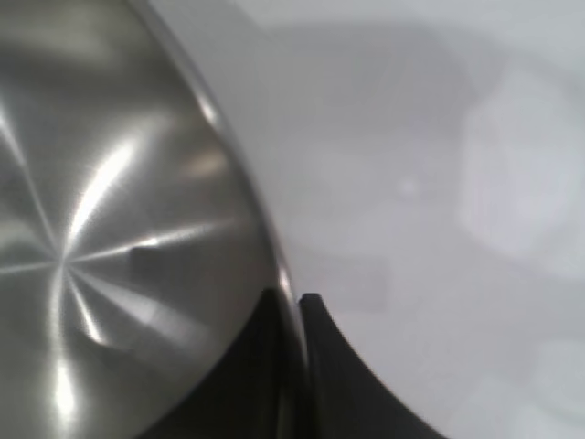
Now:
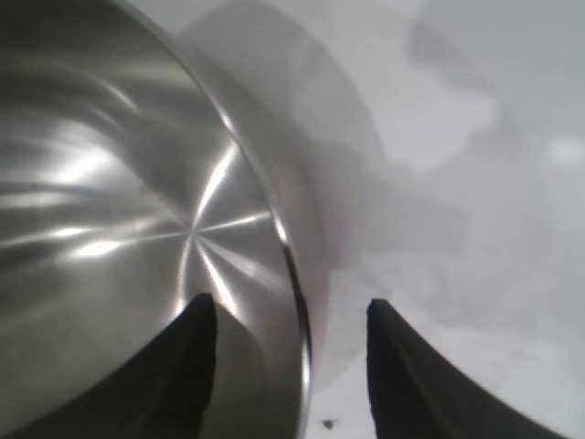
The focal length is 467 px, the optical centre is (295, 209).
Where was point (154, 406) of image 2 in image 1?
on the gripper
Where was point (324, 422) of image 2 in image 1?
out of view
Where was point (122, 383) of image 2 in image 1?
on the gripper
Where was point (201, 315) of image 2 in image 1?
on the gripper
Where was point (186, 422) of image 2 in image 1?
on the gripper
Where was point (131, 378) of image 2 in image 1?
on the gripper
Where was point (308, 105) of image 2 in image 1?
out of view
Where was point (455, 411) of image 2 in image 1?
on the gripper
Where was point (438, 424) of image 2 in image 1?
on the gripper
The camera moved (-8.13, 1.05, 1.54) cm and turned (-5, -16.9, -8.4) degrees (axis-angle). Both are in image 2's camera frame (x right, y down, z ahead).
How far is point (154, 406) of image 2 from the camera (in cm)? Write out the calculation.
In image 1: it moves with the camera, so can't triangulate
Estimated depth ≈ 7.3 cm
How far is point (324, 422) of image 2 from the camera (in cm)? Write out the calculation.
In image 1: out of view, so can't triangulate
Estimated depth ≈ 27.4 cm
